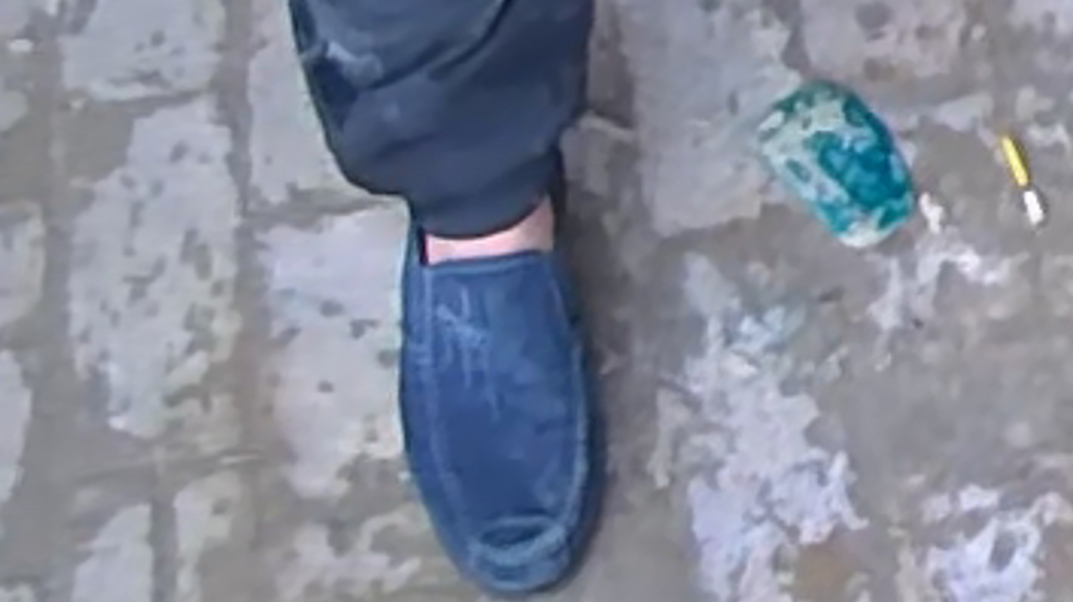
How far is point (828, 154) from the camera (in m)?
1.025
